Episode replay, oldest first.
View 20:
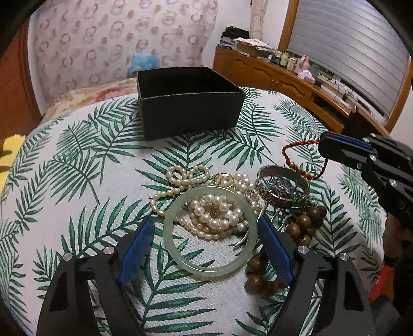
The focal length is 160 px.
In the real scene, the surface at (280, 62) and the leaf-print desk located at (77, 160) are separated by 1.954 m, point to point.
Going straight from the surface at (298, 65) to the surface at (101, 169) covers 1.757 m.
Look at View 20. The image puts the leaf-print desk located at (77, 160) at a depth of 0.147 m.
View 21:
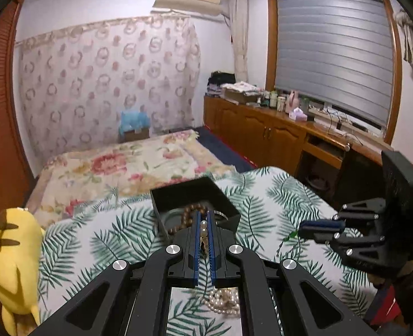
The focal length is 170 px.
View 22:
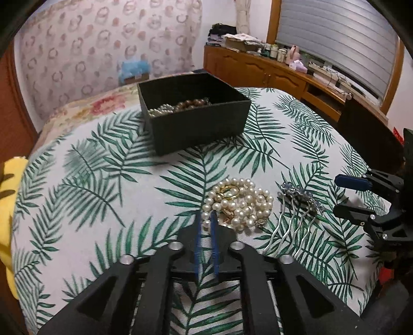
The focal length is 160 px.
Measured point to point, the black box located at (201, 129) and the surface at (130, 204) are 0.115 m apart.
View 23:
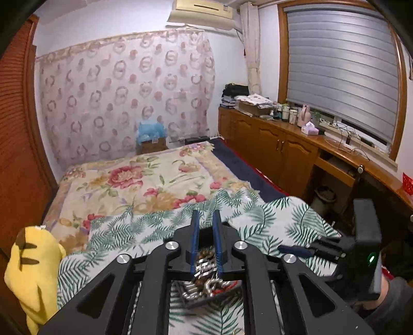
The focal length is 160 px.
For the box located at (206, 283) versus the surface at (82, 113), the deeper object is the surface at (82, 113).
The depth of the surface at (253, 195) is 0.850 m.
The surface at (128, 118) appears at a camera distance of 1.679 m.
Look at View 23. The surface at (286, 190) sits 1.439 m from the camera.
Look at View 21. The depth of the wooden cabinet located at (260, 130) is 1.588 m.
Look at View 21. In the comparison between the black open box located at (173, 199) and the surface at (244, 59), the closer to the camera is the black open box located at (173, 199).
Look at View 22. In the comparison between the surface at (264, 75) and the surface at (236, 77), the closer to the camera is the surface at (264, 75).
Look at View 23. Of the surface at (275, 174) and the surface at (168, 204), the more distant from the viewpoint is the surface at (275, 174).
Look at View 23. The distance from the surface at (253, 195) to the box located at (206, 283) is 0.692 m.
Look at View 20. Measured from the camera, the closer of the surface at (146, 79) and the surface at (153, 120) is the surface at (153, 120).
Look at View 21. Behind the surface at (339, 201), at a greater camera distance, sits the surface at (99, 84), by 0.730 m.
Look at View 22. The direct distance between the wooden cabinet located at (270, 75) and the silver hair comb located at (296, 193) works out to 1.452 m.
